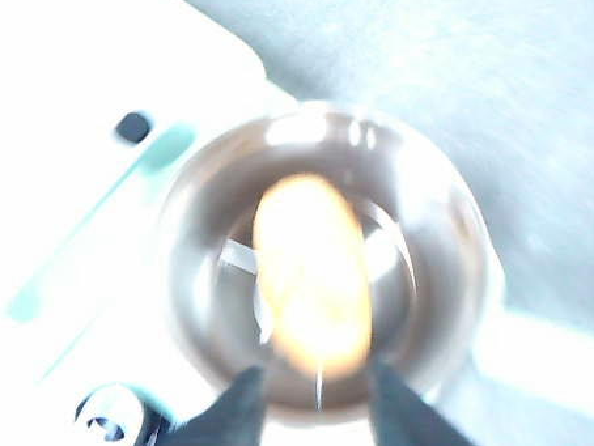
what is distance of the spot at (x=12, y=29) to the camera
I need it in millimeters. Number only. 335
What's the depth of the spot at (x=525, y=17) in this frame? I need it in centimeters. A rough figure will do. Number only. 45
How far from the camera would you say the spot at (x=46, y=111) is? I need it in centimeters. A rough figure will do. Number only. 32
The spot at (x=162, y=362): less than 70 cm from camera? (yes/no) yes
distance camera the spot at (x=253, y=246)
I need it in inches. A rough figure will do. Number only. 12
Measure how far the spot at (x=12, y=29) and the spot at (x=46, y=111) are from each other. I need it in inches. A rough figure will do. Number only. 2
